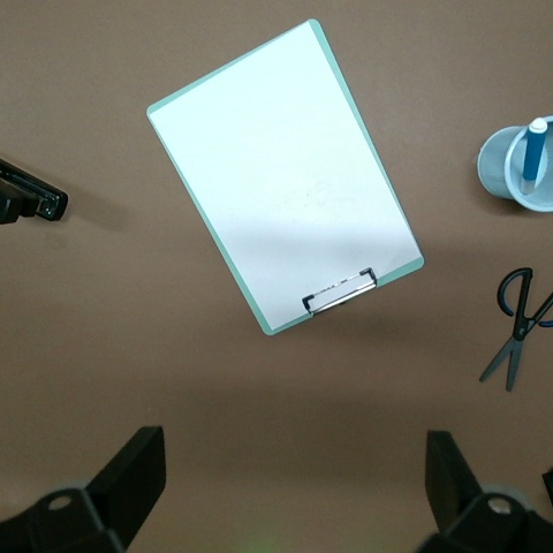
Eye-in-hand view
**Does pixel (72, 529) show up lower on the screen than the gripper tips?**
yes

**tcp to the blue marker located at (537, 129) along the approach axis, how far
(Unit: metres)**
0.254

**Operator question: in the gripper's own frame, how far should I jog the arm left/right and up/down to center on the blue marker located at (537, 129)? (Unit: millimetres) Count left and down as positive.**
(-201, -166)

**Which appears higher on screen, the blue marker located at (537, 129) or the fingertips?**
the blue marker located at (537, 129)

